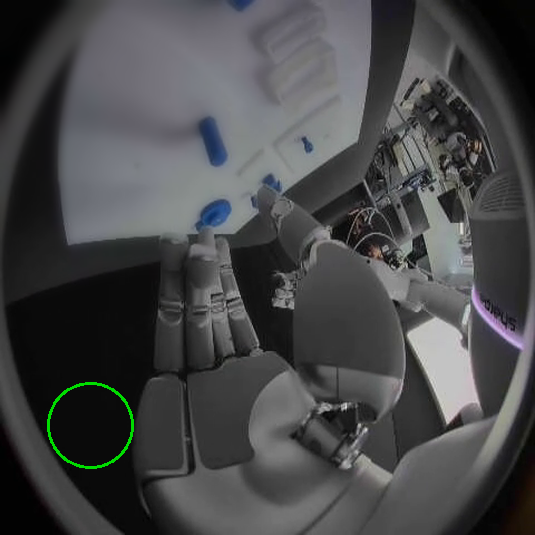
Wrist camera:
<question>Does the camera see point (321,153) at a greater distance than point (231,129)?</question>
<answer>Yes</answer>
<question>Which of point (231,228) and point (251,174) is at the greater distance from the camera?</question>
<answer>point (231,228)</answer>
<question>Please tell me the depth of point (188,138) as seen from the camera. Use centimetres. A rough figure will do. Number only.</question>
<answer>12</answer>
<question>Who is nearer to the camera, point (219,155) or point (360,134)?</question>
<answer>point (219,155)</answer>
